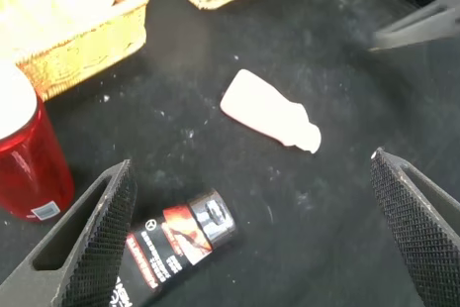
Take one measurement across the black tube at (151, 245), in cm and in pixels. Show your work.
Actual size ≈ 5.1 cm
Edge pixels: (136, 225), (175, 275)
Size in the image = √((175 - 136)² + (275 - 225)²) = 63 px
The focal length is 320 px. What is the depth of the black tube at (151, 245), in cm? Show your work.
Distance = focal length × actual size / size in the image = 320 × 5.1 / 63 = 25.9 cm
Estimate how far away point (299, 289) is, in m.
0.309
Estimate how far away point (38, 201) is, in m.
0.223
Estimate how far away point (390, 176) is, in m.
0.106
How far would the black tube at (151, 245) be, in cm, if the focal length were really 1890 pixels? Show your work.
Distance = focal length × actual size / size in the image = 1890 × 5.1 / 63 = 153.0 cm
